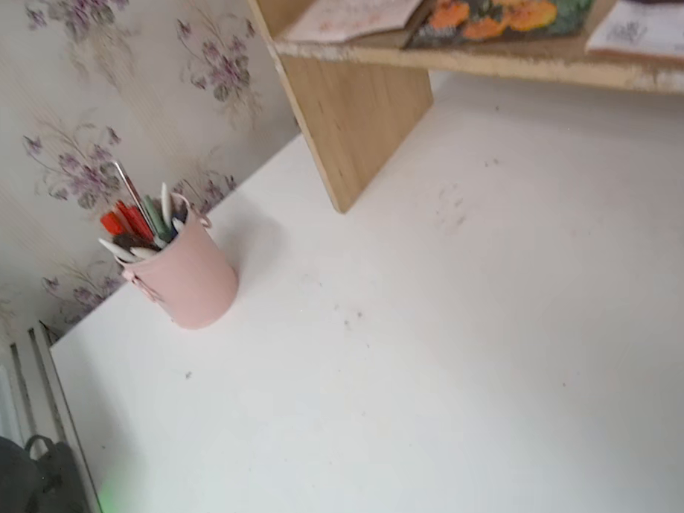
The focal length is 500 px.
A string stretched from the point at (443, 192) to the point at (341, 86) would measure 15.8 centimetres.
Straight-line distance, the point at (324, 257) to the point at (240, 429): 20.0 centimetres.
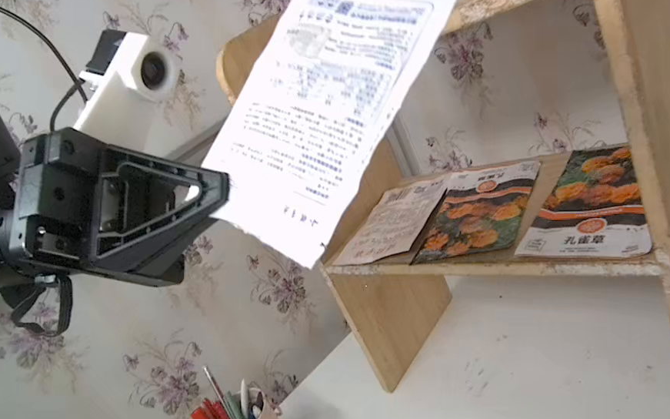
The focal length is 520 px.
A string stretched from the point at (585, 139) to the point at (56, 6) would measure 73.5 centimetres.
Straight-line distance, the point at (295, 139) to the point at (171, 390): 64.2 centimetres.
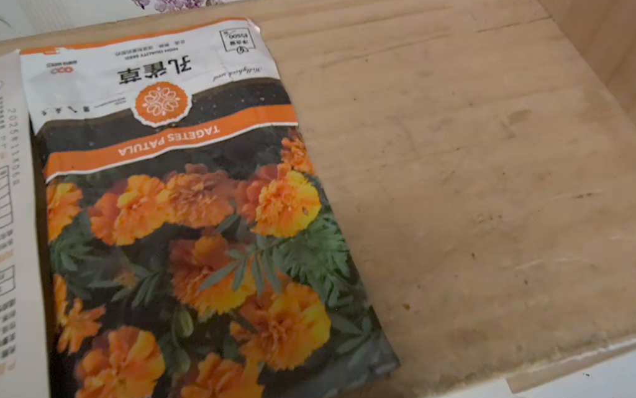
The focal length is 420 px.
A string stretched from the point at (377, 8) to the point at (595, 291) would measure 15.8 centimetres.
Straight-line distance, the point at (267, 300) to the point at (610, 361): 34.1 centimetres.
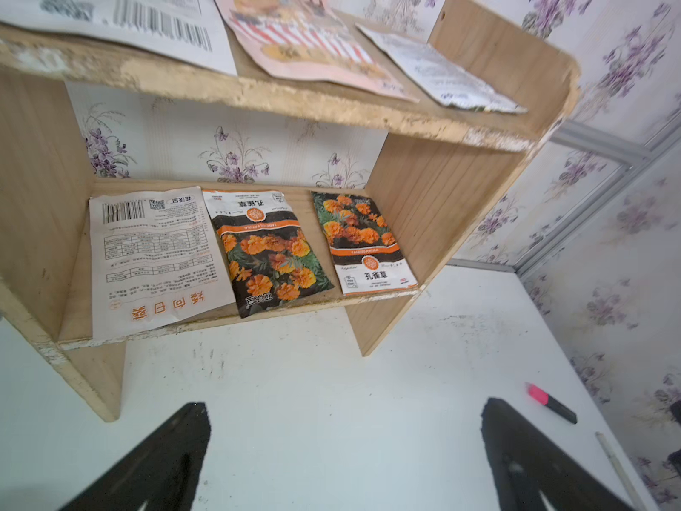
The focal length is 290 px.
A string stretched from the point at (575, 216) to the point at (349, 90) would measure 88.7 centimetres.
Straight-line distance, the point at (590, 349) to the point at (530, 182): 44.2 centimetres.
